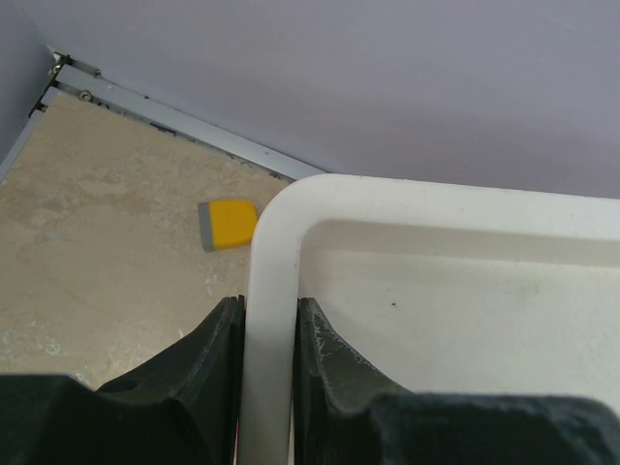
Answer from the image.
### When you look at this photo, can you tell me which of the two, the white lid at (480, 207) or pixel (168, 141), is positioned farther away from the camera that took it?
pixel (168, 141)

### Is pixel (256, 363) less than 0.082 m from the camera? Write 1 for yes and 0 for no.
0

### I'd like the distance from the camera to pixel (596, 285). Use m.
0.175 m

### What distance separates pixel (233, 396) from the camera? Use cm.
11.6 cm

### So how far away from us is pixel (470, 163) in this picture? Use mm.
357 mm

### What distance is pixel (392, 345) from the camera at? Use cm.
15.8 cm

